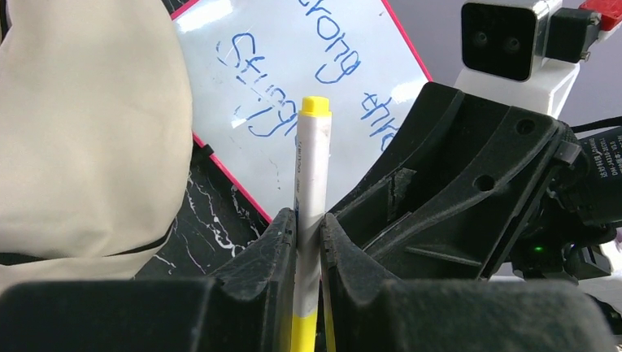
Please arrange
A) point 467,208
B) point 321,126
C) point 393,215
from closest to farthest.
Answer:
point 321,126 < point 467,208 < point 393,215

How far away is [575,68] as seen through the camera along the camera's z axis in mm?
175

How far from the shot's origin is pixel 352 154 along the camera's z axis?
0.481 m

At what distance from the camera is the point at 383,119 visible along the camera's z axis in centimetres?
48.3

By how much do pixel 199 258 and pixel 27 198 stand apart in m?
0.197

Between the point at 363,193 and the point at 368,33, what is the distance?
338 mm

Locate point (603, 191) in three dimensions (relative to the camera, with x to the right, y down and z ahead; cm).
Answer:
(17.2, 0.9, 20.2)

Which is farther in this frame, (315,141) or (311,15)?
(311,15)

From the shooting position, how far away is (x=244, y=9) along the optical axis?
1.270ft

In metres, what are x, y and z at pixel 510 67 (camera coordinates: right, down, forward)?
(0.106, -0.058, 0.185)

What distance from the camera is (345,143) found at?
1.553 ft

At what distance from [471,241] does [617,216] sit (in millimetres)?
115

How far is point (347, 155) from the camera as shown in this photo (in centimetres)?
47.8

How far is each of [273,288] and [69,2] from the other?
1.138ft

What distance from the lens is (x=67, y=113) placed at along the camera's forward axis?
28.5cm

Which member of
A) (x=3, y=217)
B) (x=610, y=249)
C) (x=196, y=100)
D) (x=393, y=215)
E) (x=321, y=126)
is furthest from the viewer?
(x=196, y=100)

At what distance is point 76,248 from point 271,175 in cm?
23.1

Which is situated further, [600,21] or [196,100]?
[196,100]

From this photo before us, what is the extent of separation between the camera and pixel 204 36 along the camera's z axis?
381 mm

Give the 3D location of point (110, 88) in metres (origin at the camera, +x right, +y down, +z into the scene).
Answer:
(-0.178, -0.078, 0.311)

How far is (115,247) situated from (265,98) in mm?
229

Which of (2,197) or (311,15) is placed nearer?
(2,197)

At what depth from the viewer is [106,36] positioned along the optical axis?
1.033ft
